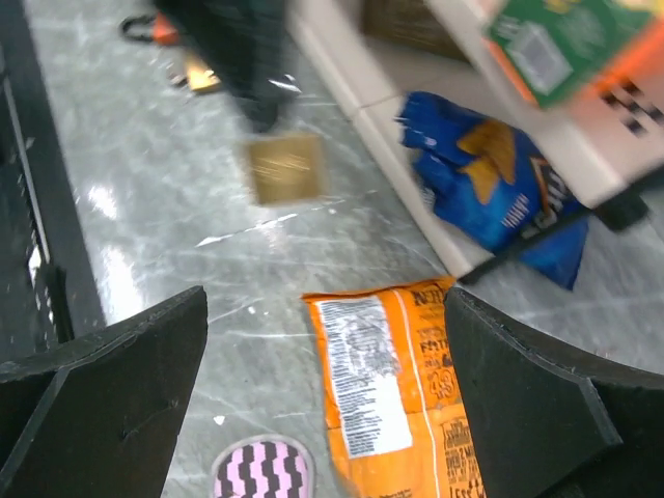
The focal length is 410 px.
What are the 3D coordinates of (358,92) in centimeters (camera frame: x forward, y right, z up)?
(49.6, 2.3, 18.8)

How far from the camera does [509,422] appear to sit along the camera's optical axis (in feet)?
0.303

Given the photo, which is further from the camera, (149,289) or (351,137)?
(351,137)

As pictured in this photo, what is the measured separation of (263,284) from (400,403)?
0.180 meters

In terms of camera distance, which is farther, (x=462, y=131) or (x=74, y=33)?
(x=74, y=33)

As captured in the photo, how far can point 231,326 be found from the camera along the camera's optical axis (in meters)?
0.410

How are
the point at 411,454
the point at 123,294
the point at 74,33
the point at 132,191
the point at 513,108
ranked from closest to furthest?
the point at 513,108, the point at 411,454, the point at 123,294, the point at 132,191, the point at 74,33

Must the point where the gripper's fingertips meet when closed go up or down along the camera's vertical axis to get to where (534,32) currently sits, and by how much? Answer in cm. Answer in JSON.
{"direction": "up", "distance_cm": 14.5}

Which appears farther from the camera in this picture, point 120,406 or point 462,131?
point 462,131

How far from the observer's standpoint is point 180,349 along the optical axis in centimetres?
12.3

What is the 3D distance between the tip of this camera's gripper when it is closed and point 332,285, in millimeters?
293

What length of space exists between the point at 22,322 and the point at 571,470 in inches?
17.93

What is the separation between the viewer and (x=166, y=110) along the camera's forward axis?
1.554 ft

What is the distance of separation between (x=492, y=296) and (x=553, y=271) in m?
0.079

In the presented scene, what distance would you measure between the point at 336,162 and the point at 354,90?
3.61 inches

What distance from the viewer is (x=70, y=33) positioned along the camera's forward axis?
1.590 feet

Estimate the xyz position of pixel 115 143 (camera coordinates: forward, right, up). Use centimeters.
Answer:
(45.0, -24.9, 11.5)

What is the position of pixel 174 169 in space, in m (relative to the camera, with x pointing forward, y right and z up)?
(0.452, -0.183, 0.086)

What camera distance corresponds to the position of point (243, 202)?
17.85 inches

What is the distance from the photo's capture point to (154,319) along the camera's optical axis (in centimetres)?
10.9

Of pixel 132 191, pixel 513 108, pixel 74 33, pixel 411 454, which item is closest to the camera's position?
pixel 513 108

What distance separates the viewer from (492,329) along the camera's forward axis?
0.335 ft

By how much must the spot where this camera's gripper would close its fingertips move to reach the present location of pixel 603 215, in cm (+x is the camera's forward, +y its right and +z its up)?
(11.9, 18.0, 3.9)

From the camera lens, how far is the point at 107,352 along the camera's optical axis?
87mm

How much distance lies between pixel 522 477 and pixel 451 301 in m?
0.063

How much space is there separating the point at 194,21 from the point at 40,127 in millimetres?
384

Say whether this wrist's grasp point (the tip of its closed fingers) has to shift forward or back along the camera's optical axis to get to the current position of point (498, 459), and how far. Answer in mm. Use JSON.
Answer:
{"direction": "back", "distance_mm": 50}
